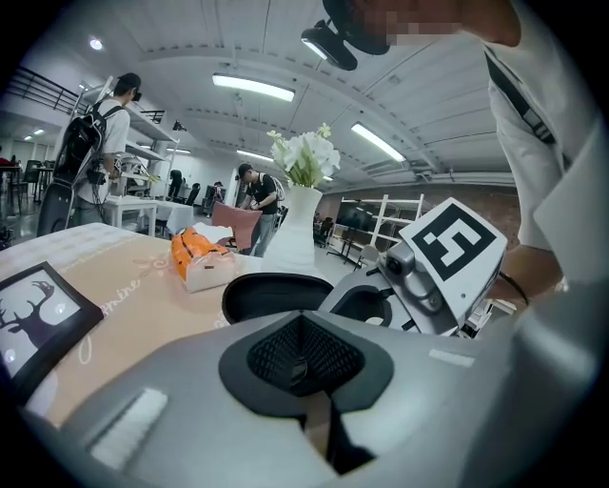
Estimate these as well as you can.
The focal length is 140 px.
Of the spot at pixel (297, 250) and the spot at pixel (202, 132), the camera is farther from the spot at pixel (202, 132).
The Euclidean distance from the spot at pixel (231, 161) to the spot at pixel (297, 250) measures 6.34 m.
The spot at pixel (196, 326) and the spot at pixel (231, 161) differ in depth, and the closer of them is the spot at pixel (196, 326).
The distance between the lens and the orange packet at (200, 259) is 0.20 m.
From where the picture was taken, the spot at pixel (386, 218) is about 3.25 m away.
